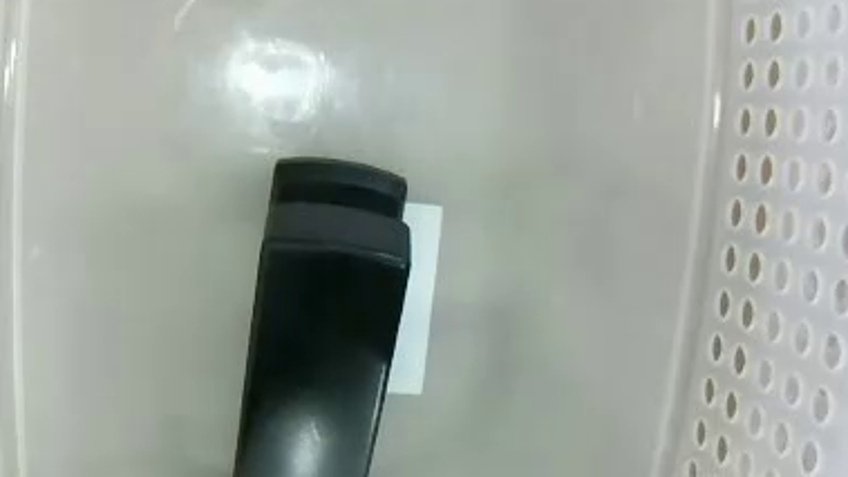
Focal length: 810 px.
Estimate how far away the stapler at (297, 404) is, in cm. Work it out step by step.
True size ≈ 2.8 cm
Opposite edges: (243, 395), (378, 418)
Size in the image = sqrt((378 - 243)^2 + (418 - 395)^2) = 137 px
Depth = focal length * true size / size in the image = 810 * 2.8 / 137 = 16.6 cm
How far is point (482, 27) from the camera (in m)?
0.20
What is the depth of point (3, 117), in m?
0.20
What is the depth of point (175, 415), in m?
0.21
